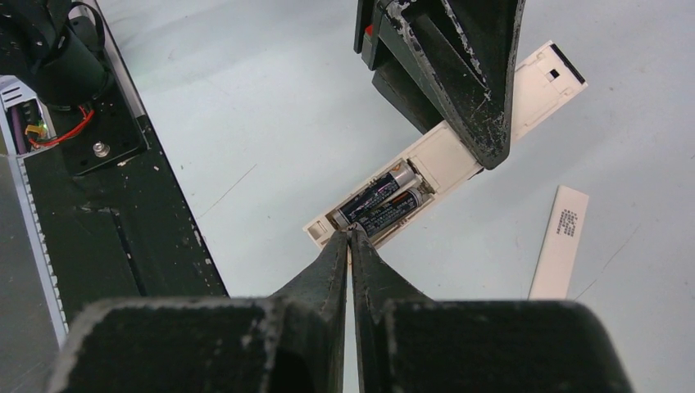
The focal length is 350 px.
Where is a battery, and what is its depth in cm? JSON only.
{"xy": [399, 176], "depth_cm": 16.0}
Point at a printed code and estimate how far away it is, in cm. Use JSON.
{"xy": [568, 217], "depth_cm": 32.9}
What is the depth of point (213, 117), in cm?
36.2
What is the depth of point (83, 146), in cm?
33.5
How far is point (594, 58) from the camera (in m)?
0.409
